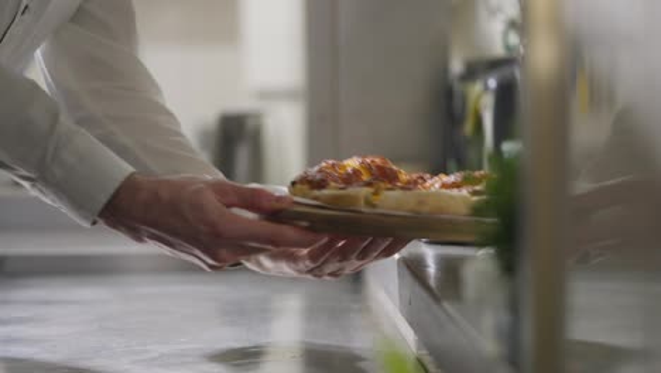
[request] how far away is the jacket cuff at (x=84, y=175) from the camera in this shot
In meters, please.
[reply] 1.53 m
[request] How far is it from the jacket cuff at (x=84, y=175) over to the wooden serving board at (x=384, y=223)? In meters, please.
[reply] 0.34 m
[request] Need depth of the wooden serving board from the camera. In meters, please.
[reply] 1.37 m
[request] How far is the spot at (x=620, y=2) from where the picture was taken? In meters, please.
[reply] 1.07 m
